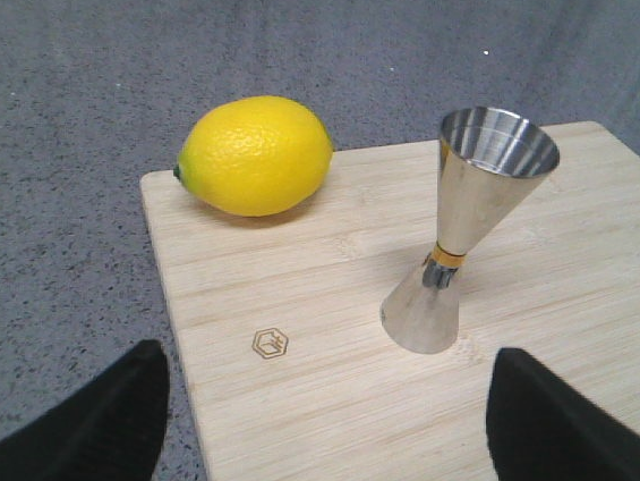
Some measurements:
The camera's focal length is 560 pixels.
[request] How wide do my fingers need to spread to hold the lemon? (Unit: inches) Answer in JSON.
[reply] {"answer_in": 2.9}
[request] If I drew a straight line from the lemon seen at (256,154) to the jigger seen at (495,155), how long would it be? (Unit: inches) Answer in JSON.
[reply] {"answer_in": 4.8}
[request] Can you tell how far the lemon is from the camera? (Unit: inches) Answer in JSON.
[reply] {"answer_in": 11.3}
